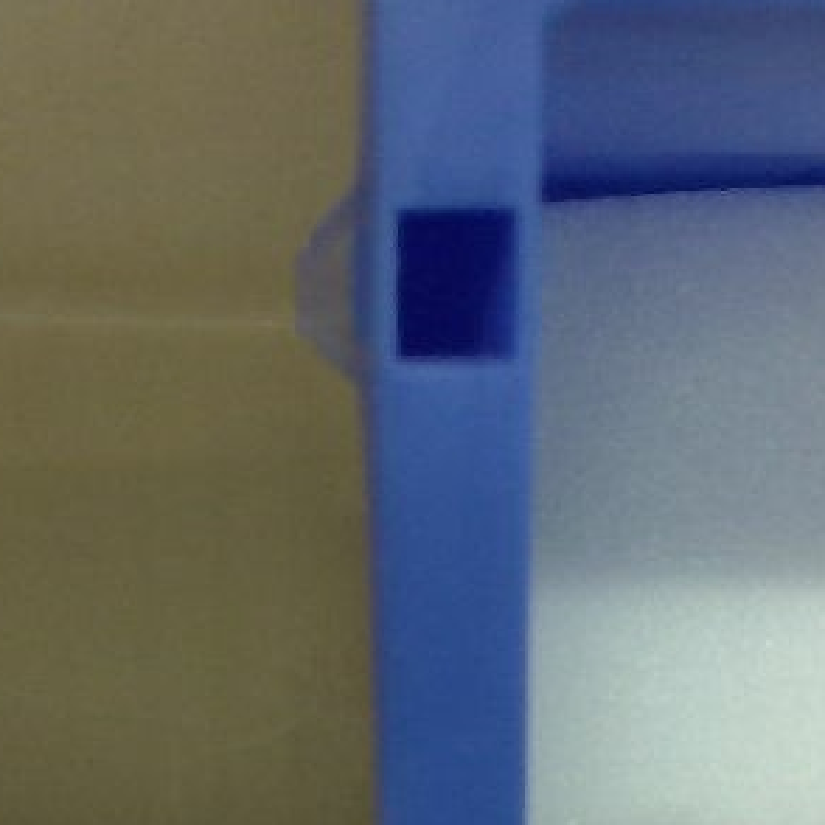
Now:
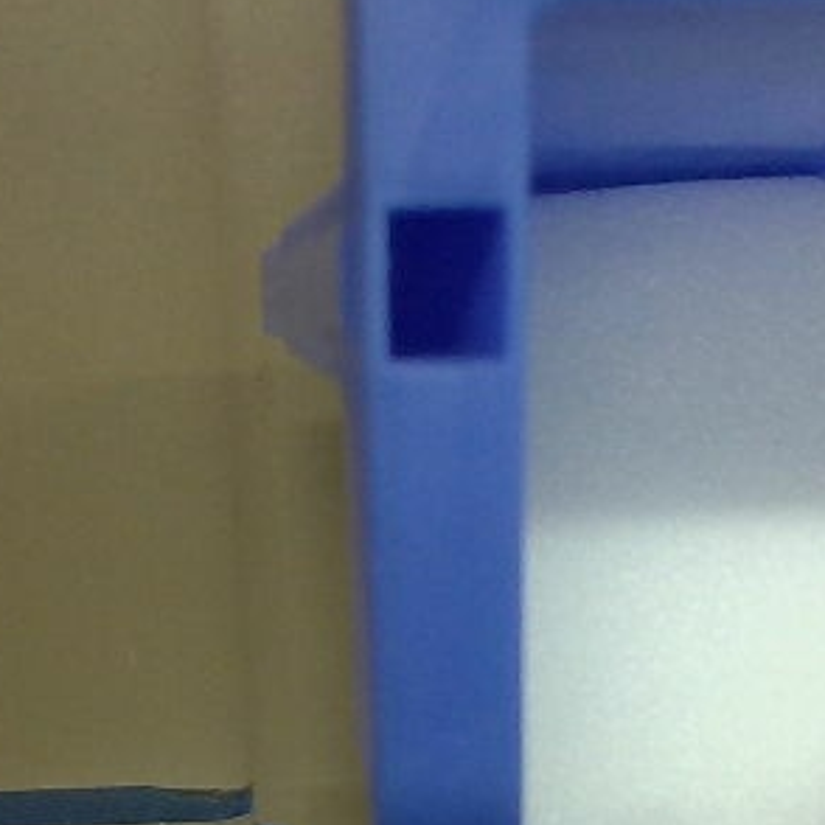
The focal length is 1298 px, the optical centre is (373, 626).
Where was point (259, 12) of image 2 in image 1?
out of view
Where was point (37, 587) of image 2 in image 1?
out of view
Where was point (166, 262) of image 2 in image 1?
out of view
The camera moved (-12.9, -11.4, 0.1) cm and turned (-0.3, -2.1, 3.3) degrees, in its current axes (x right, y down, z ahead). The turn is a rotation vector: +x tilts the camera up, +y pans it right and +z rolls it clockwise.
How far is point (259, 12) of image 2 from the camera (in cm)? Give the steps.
Match in image 1: out of view, so can't triangulate
Depth: about 27.3 cm
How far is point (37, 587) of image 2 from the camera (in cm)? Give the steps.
Match in image 1: out of view, so can't triangulate
Depth: about 30.2 cm
